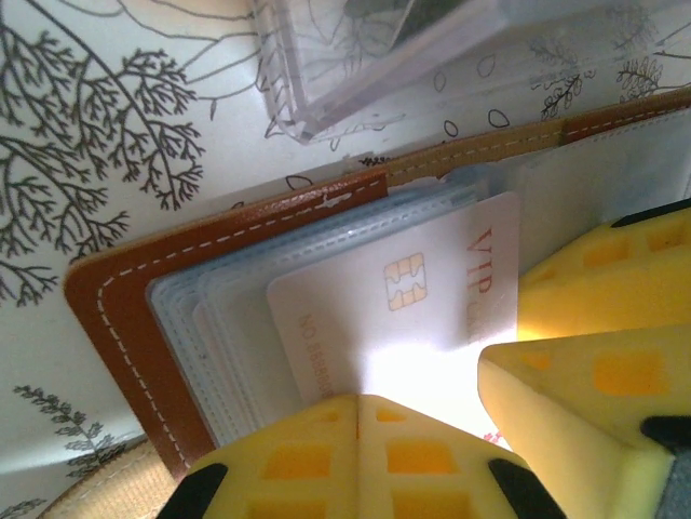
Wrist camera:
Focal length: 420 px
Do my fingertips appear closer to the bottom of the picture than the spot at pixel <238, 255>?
yes
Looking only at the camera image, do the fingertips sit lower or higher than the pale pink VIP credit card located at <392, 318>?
lower
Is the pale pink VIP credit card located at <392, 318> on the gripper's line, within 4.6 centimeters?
yes
